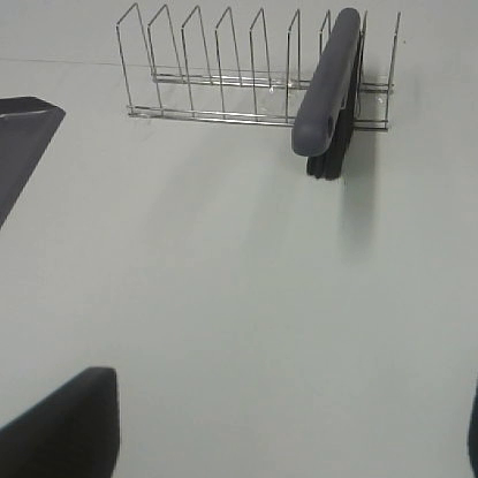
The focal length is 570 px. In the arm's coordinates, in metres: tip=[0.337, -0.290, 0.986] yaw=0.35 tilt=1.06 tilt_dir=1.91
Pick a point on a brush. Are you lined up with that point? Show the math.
Brush: at (328, 86)
Where the gripper would land, going straight down: below the image
Error right in the image ≈ 0.038 m
Error up in the image ≈ 0.360 m
Image right, in the arm's axes = (cos(yaw), sin(yaw)) = (cos(0.35), sin(0.35)) = (0.939, 0.343)
Image up, in the arm's axes = (-sin(yaw), cos(yaw)) = (-0.343, 0.939)
Move = error right × image right + error up × image up = 0.038 × (0.939, 0.343) + 0.360 × (-0.343, 0.939) = (-0.088, 0.351) m
Target = tip + move = (0.337, -0.290) + (-0.088, 0.351) = (0.249, 0.061) m
Length of the move = √((-0.088)² + 0.351²) = 0.362 m
Lined up (within 0.02 m)? 0.362 ≥ 0.02, so no
